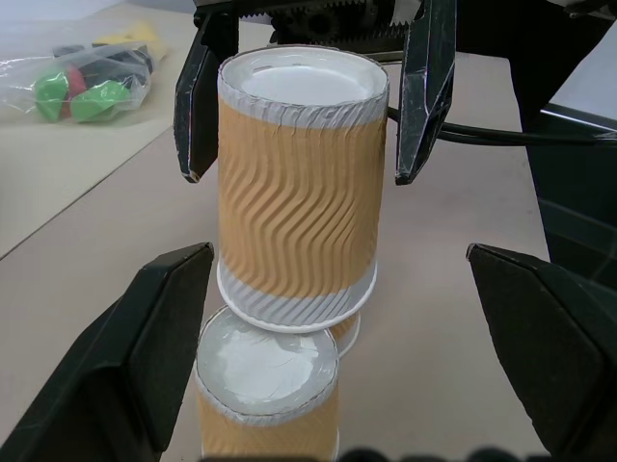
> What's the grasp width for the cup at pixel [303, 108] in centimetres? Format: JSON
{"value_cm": 4.9}
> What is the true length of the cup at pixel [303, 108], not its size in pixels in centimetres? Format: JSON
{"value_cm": 9.3}
